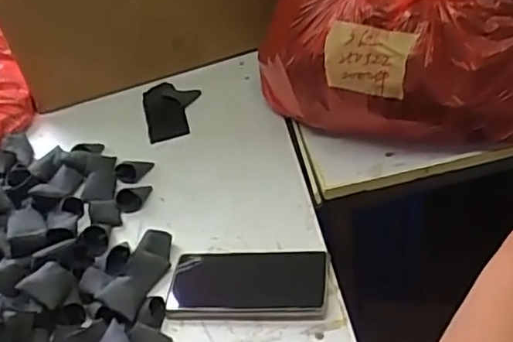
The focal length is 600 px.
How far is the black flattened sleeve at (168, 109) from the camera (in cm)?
85.8
